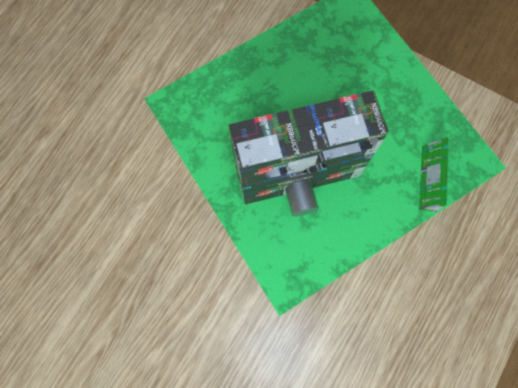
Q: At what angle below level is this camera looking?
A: approximately 75°
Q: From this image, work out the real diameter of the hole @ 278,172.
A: approximately 35 millimeters
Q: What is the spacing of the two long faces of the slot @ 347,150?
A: approximately 38 millimeters
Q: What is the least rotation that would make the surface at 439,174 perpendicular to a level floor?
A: approximately 28°
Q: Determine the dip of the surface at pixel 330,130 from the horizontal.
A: approximately 0°
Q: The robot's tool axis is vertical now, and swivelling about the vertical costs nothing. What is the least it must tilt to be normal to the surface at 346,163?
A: approximately 90°
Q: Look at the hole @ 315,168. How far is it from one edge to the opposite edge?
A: approximately 33 millimeters
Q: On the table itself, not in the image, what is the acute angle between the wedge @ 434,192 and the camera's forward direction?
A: approximately 9°
